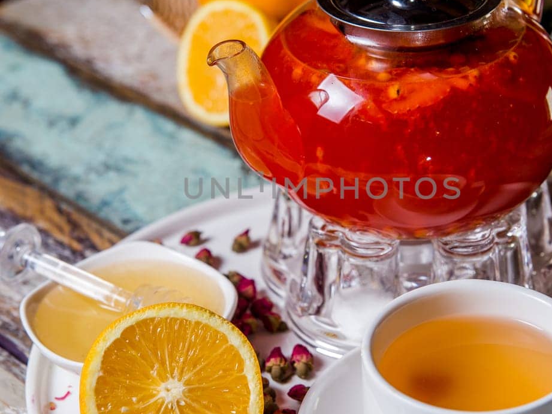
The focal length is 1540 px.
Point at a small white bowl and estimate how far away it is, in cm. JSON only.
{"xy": [118, 257], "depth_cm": 74.6}
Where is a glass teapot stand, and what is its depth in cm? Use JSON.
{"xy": [394, 266], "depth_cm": 70.0}
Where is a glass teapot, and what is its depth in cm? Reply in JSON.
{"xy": [418, 85], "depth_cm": 65.1}
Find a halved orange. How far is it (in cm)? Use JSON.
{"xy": [172, 396], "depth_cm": 62.3}
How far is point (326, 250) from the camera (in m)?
0.704
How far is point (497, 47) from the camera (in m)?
0.667
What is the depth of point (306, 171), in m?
0.675
